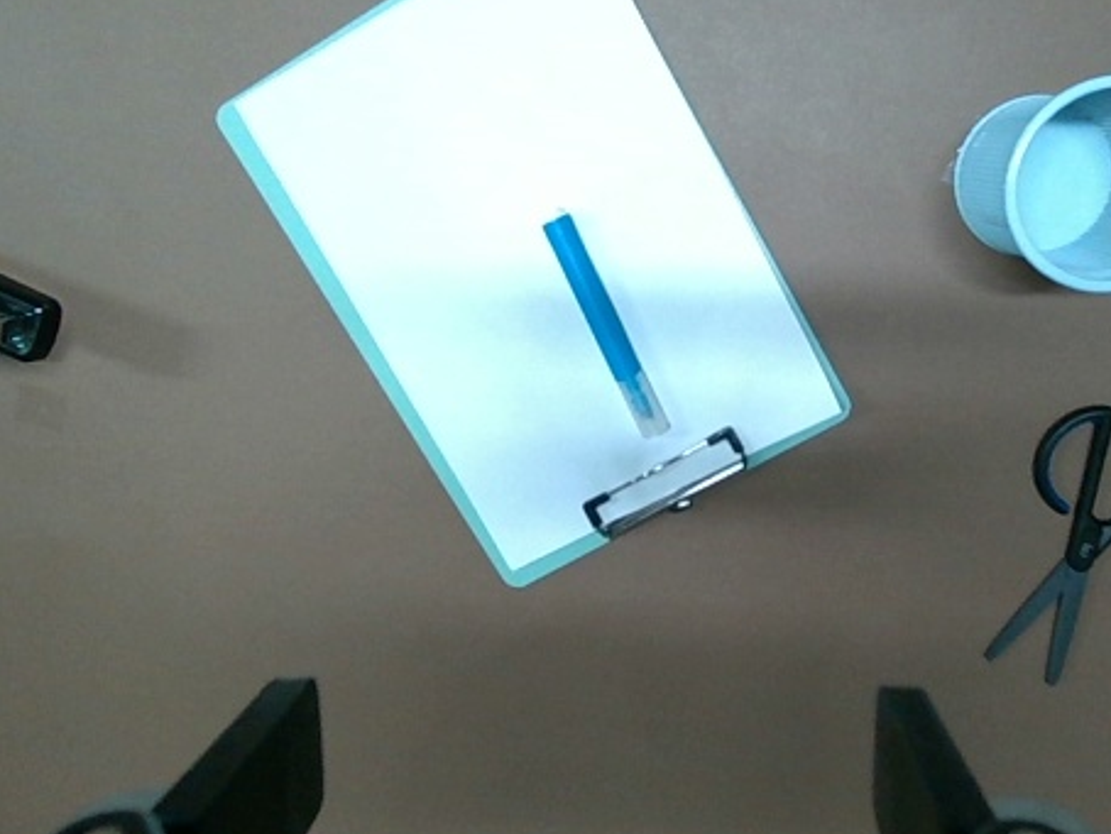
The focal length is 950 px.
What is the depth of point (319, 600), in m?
0.556
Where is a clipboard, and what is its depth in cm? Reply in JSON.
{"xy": [529, 226], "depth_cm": 50.4}
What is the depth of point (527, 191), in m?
0.501
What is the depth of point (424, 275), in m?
0.512
